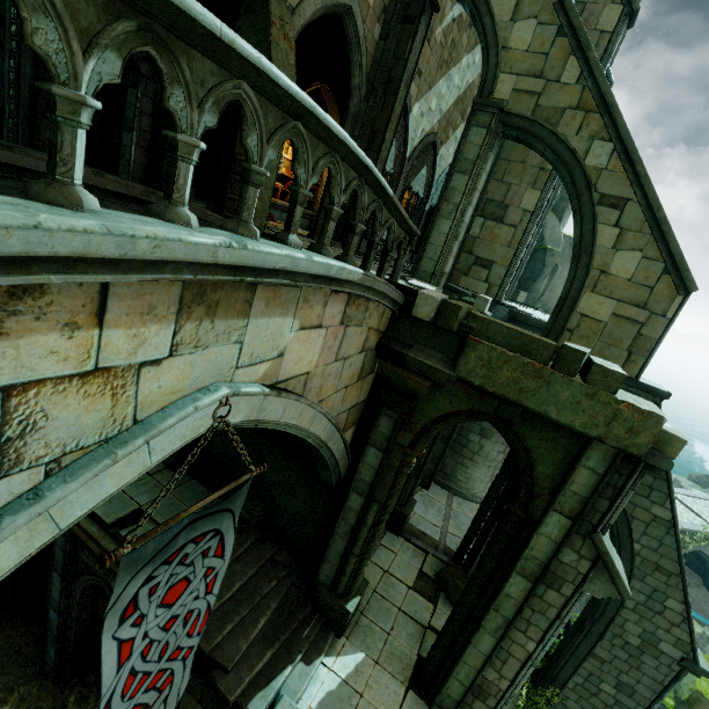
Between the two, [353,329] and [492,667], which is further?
[492,667]

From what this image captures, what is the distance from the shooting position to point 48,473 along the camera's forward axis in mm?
2448

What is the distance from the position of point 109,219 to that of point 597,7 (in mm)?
16089

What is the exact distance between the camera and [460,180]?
9.74 metres

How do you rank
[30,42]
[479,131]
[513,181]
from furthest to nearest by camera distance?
[513,181] > [479,131] > [30,42]

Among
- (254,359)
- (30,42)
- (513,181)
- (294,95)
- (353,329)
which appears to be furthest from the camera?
(513,181)

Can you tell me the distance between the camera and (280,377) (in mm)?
4499

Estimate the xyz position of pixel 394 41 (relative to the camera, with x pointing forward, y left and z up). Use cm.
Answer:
(1022, -111, 865)

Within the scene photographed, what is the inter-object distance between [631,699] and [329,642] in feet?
28.2

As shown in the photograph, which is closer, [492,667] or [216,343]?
[216,343]

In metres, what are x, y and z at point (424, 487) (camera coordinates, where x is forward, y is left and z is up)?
(15.37, -2.92, -5.52)

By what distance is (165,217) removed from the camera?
101 inches

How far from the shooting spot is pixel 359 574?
8506 millimetres

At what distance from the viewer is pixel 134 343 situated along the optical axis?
260 centimetres

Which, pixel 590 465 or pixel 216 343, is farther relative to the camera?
pixel 590 465

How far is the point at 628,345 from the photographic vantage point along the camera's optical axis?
8.72 metres

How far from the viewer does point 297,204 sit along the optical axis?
3.77m

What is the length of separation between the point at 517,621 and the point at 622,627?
543 centimetres

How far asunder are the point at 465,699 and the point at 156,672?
631 cm

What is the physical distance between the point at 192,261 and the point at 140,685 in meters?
5.28

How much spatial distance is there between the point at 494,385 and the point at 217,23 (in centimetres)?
572

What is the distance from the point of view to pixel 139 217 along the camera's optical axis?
2425 mm

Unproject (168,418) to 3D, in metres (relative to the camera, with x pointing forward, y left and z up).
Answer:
(2.98, 1.48, -0.51)
